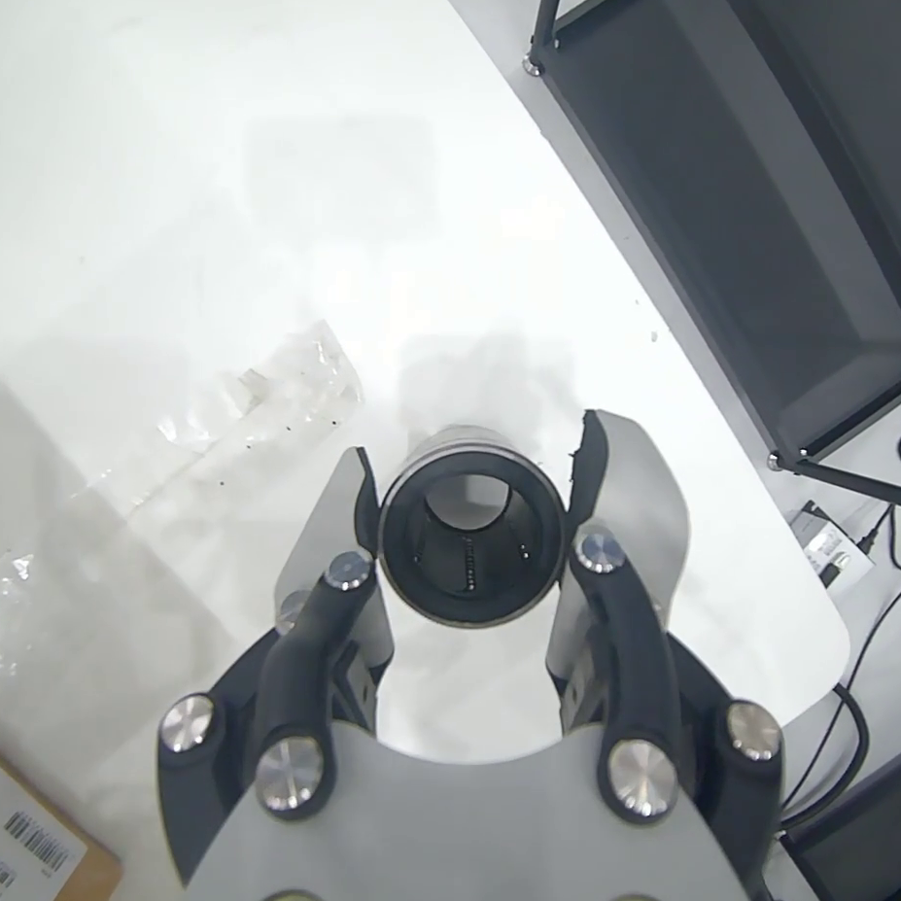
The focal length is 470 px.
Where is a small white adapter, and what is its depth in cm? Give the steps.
Position in the image: (834, 548)
Opposite edges: (794, 517), (856, 581)
Span in pixels = sqrt((856 - 794)^2 + (581 - 517)^2) = 89 px
True span: about 14.9 cm
Distance from the camera = focal length * true span / span in pixels = 470 * 14.9 / 89 = 78.7 cm
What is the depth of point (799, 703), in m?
0.230
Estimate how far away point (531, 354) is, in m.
0.188
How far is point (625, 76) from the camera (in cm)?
67.6
